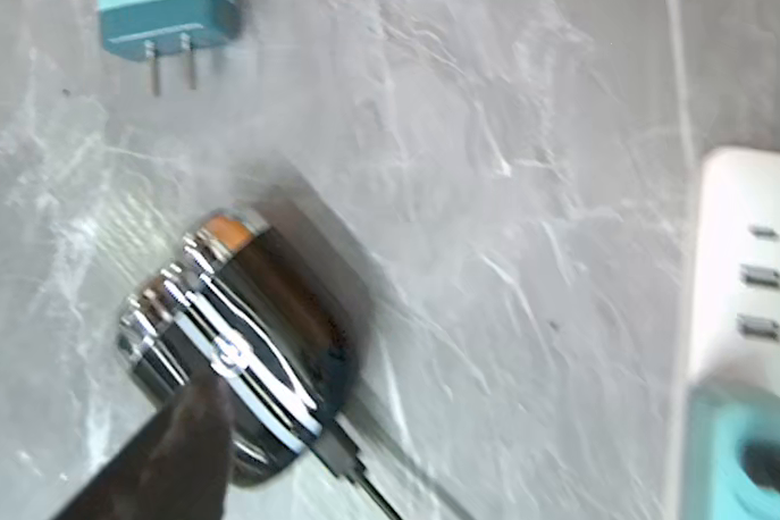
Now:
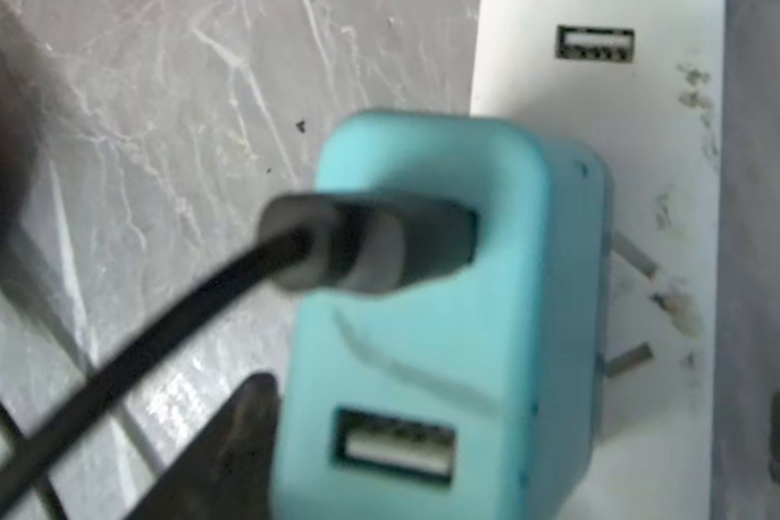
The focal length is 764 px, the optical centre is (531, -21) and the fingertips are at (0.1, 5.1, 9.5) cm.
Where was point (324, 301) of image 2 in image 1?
[727, 486]
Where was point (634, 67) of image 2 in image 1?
[779, 344]
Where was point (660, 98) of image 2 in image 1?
out of view
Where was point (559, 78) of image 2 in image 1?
[742, 346]
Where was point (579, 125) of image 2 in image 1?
[755, 376]
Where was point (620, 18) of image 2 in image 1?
[772, 315]
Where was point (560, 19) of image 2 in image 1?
[741, 312]
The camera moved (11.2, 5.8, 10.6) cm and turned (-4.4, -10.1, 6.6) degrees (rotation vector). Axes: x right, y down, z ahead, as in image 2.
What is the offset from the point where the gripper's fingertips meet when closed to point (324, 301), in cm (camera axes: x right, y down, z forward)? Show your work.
Match in image 1: (727, 486)
Lens distortion: small
Without the rotation = (727, 486) rotated by (4.4, 10.1, -6.6) degrees = (922, 403)
Disparity in x = 922 - 324 = 598 px
Pixels from centre = 922 - 531 = 391 px
Depth = (focal length * move right - pixels from centre * move ahead) / disparity = (764 * 11.2 - 391 * 10.6) / 598 = (8556.8 - 4144.6) / 598 = 4412.2 / 598 = 7.4 cm
Right of the camera ≈ -2.0 cm
Down from the camera ≈ 2.9 cm
From the fingertips = (right, down, depth) - fingertips = (-2.0, 2.9, 7.4) - (0.1, 5.1, 9.5) = (-2.1, -2.2, -2.1) cm
Between the fingers? no
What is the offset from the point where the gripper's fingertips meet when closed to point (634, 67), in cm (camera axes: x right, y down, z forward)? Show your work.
Match in image 1: (779, 344)
Lens distortion: small
Without the rotation = (779, 344) rotated by (4.4, 10.1, -6.6) degrees = (968, 261)
Disparity in x = 968 - 634 = 334 px
Pixels from centre = 968 - 531 = 437 px
Depth = (focal length * move right - pixels from centre * move ahead) / disparity = (764 * 11.2 - 437 * 10.6) / 334 = (8556.8 - 4632.2) / 334 = 3924.6 / 334 = 11.8 cm
Right of the camera = (x - centre x) * depth / focal length = (634 - 531) * 11.8 / 764 = 1.6 cm
Down from the camera = (y - centre y) * depth / focal length = (67 - (-21)) * 11.8 / 764 = 1.4 cm
From the fingertips = (right, down, depth) - fingertips = (1.6, 1.4, 11.8) - (0.1, 5.1, 9.5) = (1.5, -3.7, 2.3) cm
Between the fingers? no
